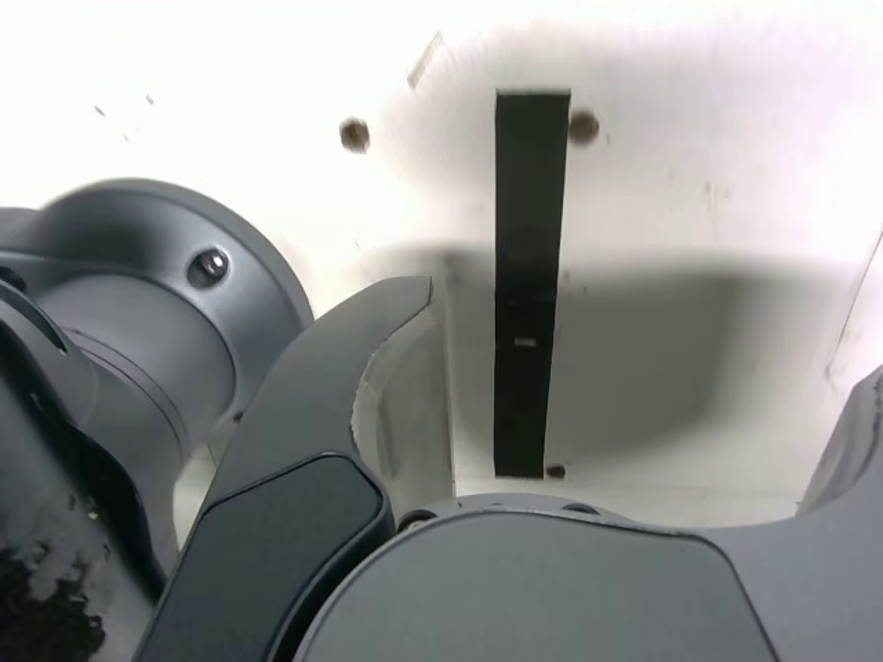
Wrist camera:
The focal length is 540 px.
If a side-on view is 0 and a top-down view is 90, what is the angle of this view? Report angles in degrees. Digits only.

57

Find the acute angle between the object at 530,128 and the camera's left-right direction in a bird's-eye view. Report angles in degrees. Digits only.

87

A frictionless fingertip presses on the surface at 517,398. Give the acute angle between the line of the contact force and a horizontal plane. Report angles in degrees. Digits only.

90

